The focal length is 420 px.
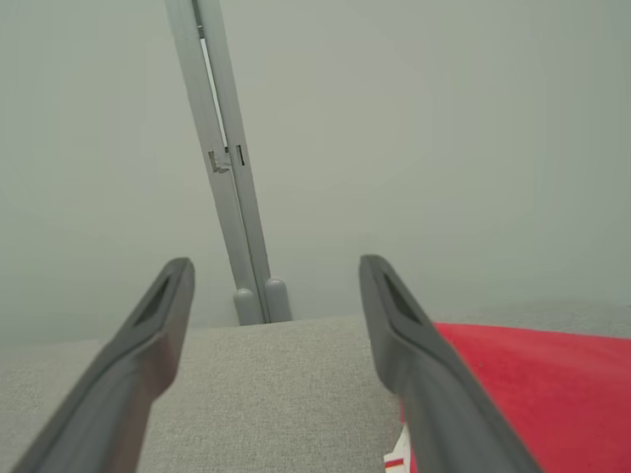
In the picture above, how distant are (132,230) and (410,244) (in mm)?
483

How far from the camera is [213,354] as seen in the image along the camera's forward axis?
0.41m

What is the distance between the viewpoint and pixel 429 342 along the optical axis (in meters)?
0.08

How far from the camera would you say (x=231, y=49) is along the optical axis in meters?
0.60

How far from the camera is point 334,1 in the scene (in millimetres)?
585

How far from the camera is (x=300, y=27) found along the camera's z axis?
59.4cm

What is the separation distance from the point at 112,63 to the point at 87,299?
42.6 cm

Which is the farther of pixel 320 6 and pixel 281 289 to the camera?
pixel 281 289

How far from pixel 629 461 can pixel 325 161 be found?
20.84 inches

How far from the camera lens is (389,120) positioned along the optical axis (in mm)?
658

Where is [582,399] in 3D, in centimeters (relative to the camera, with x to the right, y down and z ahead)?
(14.8, 9.1, 25.0)

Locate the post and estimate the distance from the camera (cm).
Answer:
(220, 145), 64.7 cm

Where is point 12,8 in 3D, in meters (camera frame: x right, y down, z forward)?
(-0.435, -0.331, 0.538)

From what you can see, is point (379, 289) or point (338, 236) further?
point (338, 236)

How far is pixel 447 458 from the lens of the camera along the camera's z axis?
66 mm

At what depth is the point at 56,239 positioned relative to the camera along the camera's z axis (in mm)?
685

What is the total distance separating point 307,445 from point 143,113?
53.2 centimetres
